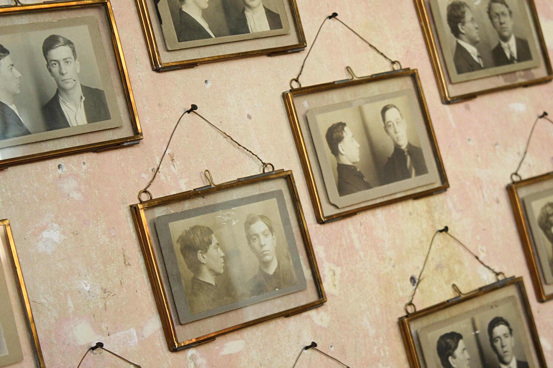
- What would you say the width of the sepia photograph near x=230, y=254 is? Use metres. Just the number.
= 0.119
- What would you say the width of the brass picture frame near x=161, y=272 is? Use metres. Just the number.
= 0.145
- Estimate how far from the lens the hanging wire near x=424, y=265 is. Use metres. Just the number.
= 0.966
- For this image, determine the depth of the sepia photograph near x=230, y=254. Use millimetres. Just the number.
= 884
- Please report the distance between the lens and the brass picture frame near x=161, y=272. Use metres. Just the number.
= 0.859
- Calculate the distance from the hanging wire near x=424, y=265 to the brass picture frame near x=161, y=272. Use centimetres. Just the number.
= 26.2
